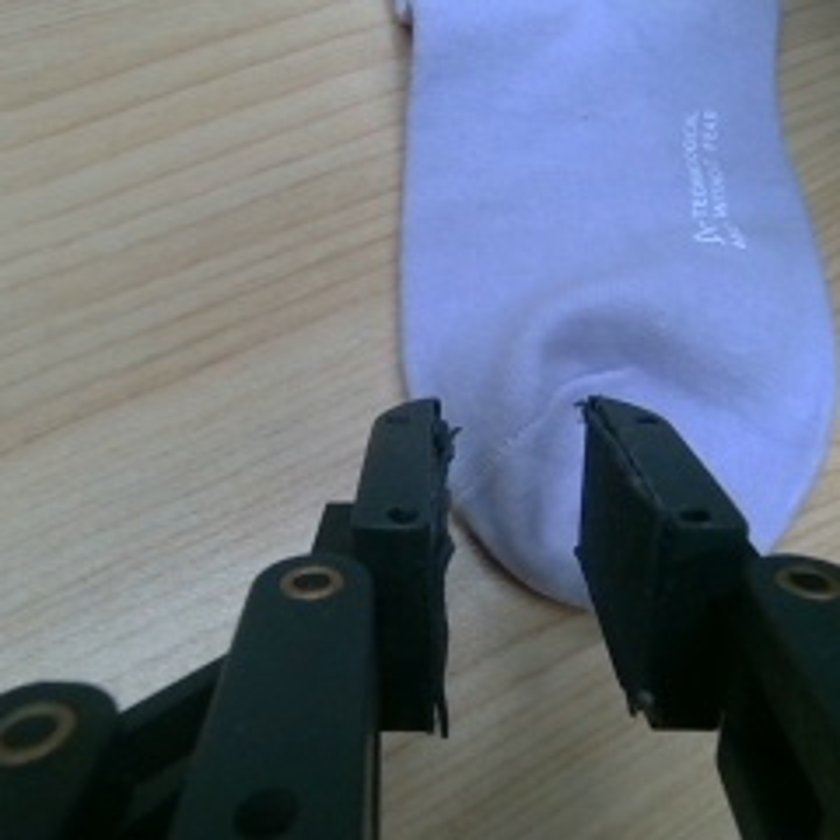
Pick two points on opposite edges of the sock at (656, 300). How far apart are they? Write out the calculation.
Real span: about 7.5 cm
Opposite edges: (403, 303), (827, 299)
Span in pixels = sqrt((827 - 403)^2 + (303 - 299)^2) = 424 px
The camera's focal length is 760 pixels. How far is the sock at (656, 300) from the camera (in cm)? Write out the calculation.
Distance from the camera = focal length * real span / span in pixels = 760 * 7.5 / 424 = 13.4 cm
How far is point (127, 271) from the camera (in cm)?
14.2
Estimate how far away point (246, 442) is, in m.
0.13
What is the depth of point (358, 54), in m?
0.17
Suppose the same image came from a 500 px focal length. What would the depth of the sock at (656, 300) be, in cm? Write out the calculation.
Distance from the camera = focal length * real span / span in pixels = 500 * 7.5 / 424 = 8.8 cm
